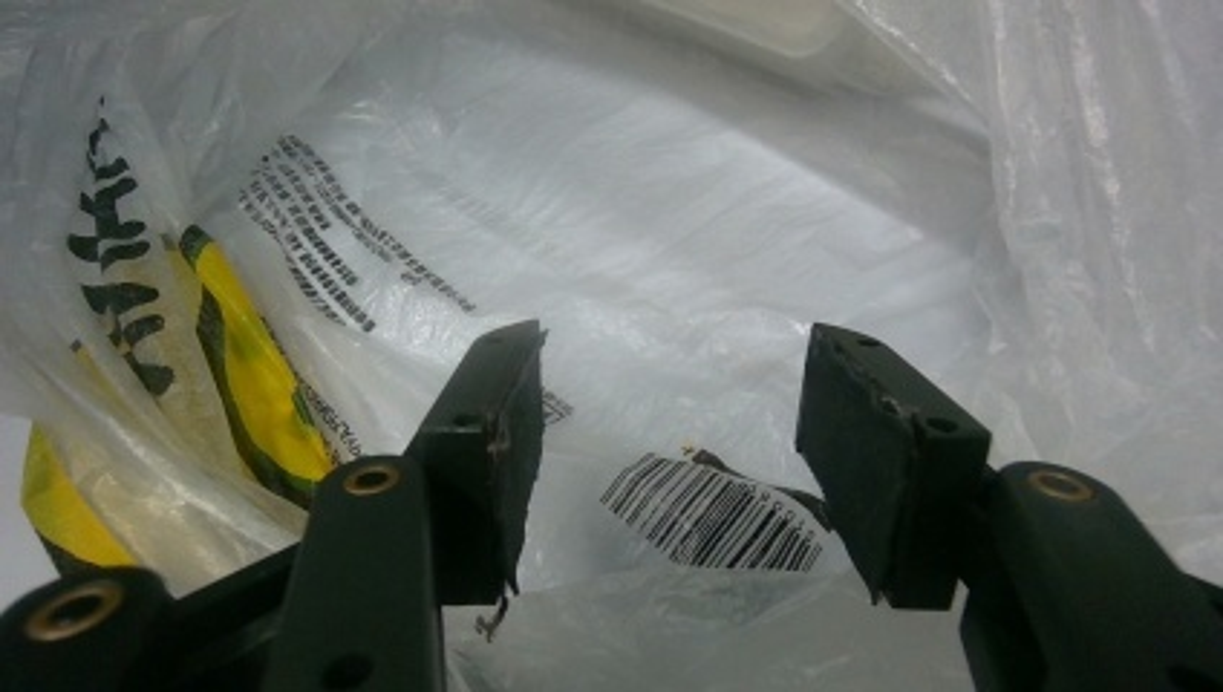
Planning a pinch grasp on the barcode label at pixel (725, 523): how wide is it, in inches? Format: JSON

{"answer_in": 0.7}

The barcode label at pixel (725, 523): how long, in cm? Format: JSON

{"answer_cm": 4.0}

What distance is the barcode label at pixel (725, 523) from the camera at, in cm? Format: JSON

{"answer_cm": 11.4}

